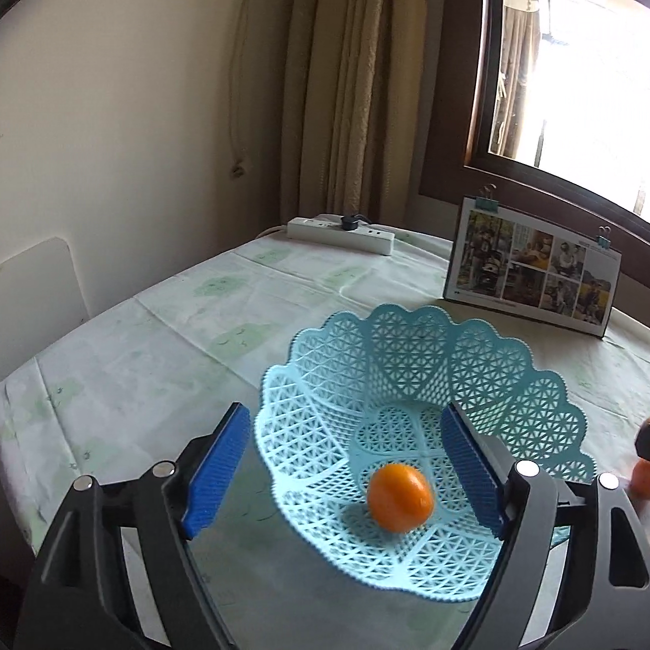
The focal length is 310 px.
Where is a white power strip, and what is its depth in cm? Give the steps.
Location: (341, 233)
Edges: (286, 225), (393, 244)
Apparent size = √((393 - 286)² + (244 - 225)²) = 109 px
Physical size ≈ 18.9 cm
Depth = focal length × physical size / apparent size = 310 × 18.9 / 109 = 53.8 cm
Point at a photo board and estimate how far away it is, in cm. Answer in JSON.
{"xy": [536, 275], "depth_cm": 36.4}
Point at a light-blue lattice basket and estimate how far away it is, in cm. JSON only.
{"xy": [411, 320], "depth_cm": 25.4}
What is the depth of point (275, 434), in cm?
16.0
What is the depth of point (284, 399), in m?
0.182
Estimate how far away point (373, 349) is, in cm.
24.7
